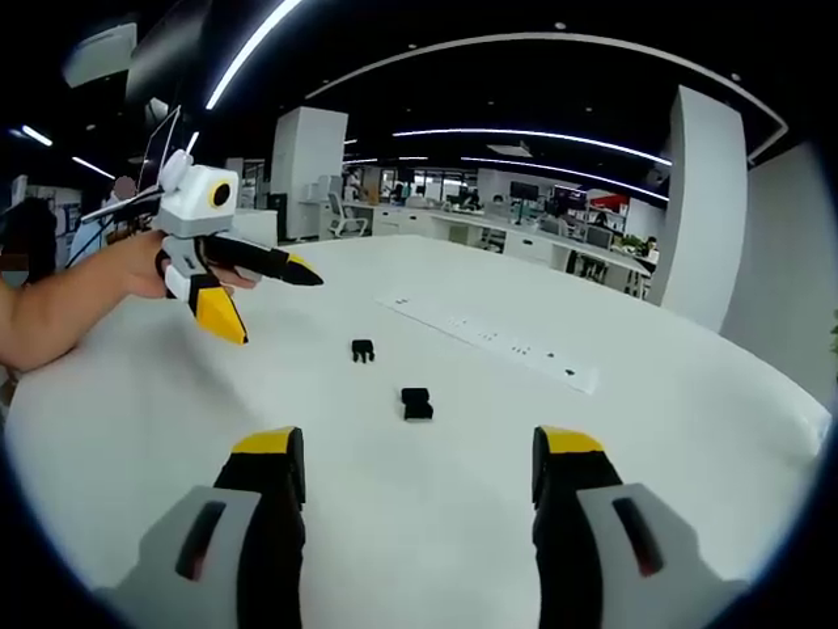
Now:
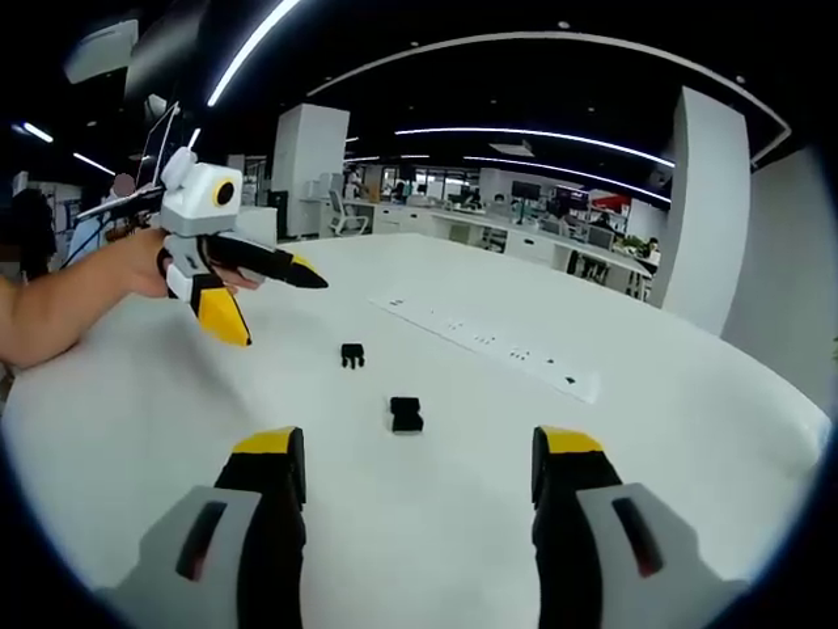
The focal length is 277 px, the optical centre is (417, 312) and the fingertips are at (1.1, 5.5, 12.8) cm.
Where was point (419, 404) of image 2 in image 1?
[428, 394]
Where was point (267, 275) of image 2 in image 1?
[264, 274]
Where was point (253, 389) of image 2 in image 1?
[251, 387]
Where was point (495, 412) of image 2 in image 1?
[499, 403]
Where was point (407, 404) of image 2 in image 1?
[417, 394]
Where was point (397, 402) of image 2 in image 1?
[407, 393]
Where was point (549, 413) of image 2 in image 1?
[549, 407]
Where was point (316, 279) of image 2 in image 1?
[311, 277]
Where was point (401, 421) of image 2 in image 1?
[412, 409]
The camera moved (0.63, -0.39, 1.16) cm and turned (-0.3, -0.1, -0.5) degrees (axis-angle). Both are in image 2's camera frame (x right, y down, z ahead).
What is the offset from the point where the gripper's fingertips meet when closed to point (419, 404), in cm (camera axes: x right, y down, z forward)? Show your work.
In image 1: (428, 394)
Lens distortion: small
Corrected for the turn = (428, 394) rotated by (0.3, 0.1, 0.5) degrees = (428, 393)
Shift in y = 393 − 404 = -11 px
Pixels from centre = 393 − 312 = 81 px
Depth = (focal length × move down − pixels from centre × move ahead) ÷ shift = (277 × (-0.39) − 81 × 1.16) ÷ (-11) = (-108.03 − 93.96) ÷ (-11) = -201.99 ÷ (-11) = 18.4 cm
Right of the camera ≈ 0.1 cm
Down from the camera ≈ 6.4 cm
From the fingertips = (right, down, depth) − fingertips = (0.1, 6.4, 18.4) − (1.1, 5.5, 12.8) = (-1.0, 0.9, 5.6) cm
Would closing now pinch that exact spot? no
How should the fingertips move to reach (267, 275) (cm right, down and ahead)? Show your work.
In image 1: (264, 274)
Lens distortion: too large to triangulate
Depth by eye ≈ 25.4 cm
Right of the camera ≈ -15.5 cm
Down from the camera ≈ -3.8 cm
From the fingertips = (right, down, depth) − fingertips = (-15.5, -3.8, 25.4) − (1.1, 5.5, 12.8) = (-16.6, -9.3, 12.6) cm
Would closing now pinch that exact spot? no
